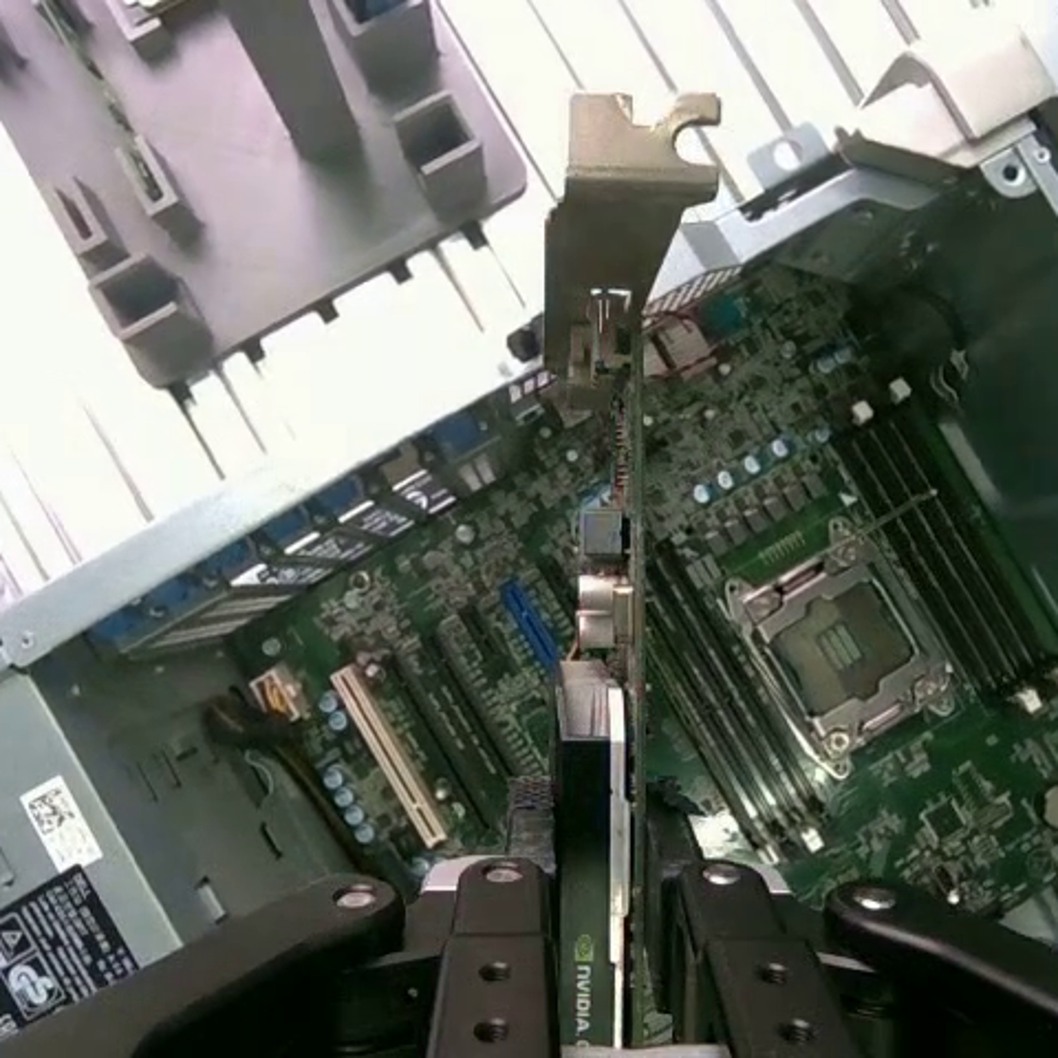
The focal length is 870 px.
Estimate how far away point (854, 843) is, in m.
0.394
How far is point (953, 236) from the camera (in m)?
0.316
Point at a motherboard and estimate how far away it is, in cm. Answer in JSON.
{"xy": [873, 710], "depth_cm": 39.3}
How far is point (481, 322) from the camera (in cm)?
42.2
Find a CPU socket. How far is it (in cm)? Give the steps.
Position in the image: (845, 644)
Edge pixels: (798, 567), (890, 727)
Size in the image = √((890 - 798)² + (727 - 567)²) = 185 px
True size ≈ 8.4 cm
Depth = focal length · true size / size in the image = 870 · 8.4 / 185 = 39.5 cm
